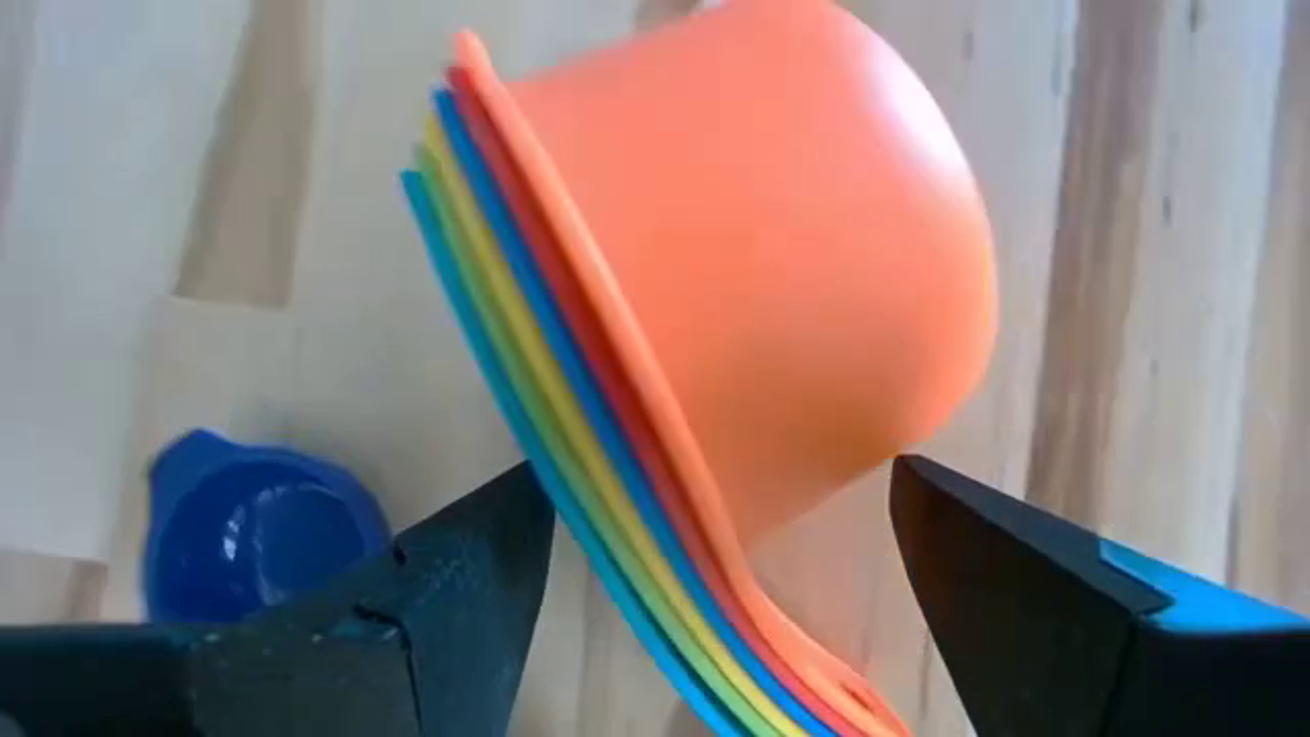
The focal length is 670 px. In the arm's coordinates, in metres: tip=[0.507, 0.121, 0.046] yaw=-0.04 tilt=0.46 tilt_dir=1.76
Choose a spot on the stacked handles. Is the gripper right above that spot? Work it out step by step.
Stacked handles: at (768, 656)
Spot straight below the gripper: (730, 483)
Offset right in the picture ≈ 0.005 m
Offset up in the picture ≈ -0.021 m
Picture right, in the arm's axes = (cos(yaw), sin(yaw)) = (cos(-0.04), sin(-0.04)) = (0.999, -0.040)
Picture up, in the arm's axes = (-sin(yaw), cos(yaw)) = (0.040, 0.999)
Move = offset right · picture right + offset up · picture up = 0.005 · (0.999, -0.040) + (-0.021) · (0.040, 0.999) = (0.004, -0.021) m
Target = tip + move = (0.507, 0.121) + (0.004, -0.021) = (0.511, 0.100) m
Length of the move = √(0.004² + (-0.021)²) = 0.021 m
Lined up (within 0.02 m)? 0.021 ≥ 0.02, so no
